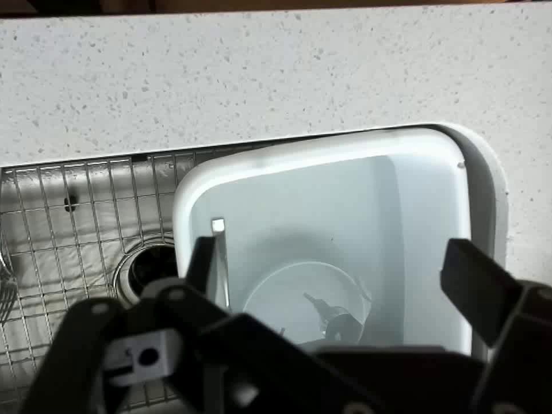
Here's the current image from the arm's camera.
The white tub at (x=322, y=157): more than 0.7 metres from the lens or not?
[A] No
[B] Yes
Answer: [A]
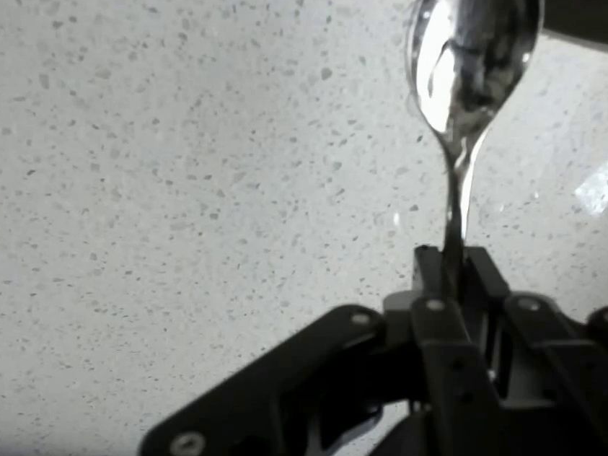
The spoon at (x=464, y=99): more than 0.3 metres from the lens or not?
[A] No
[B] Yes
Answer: [A]
